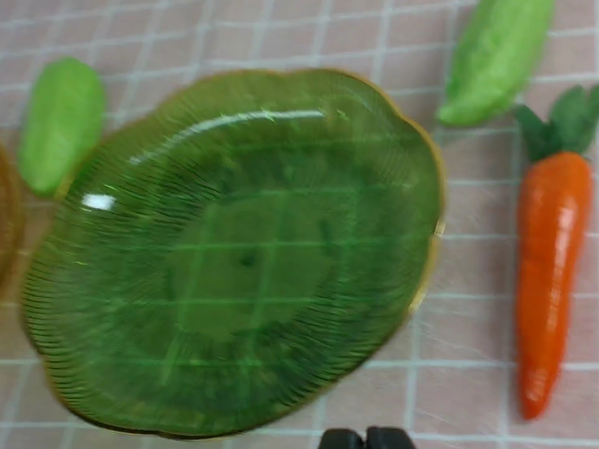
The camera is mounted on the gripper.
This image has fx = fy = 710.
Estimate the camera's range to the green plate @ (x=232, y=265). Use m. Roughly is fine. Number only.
0.41

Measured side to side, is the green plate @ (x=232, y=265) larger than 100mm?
yes

